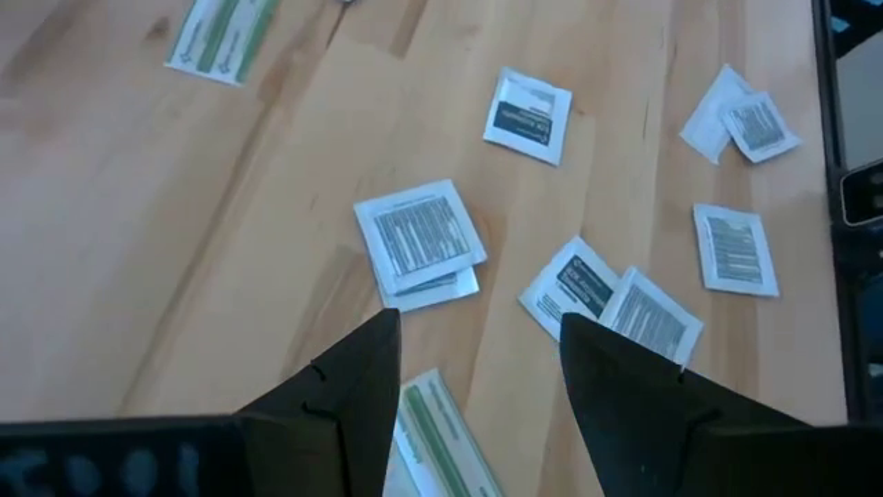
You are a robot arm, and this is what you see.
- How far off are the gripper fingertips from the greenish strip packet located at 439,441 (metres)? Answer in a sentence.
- The greenish strip packet located at 439,441 is located 0.118m from the end effector's fingertips.
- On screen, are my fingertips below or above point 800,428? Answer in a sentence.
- In the 2D image, the fingertips are above point 800,428.
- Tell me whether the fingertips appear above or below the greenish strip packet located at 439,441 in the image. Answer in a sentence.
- The fingertips appear above the greenish strip packet located at 439,441 in the image.
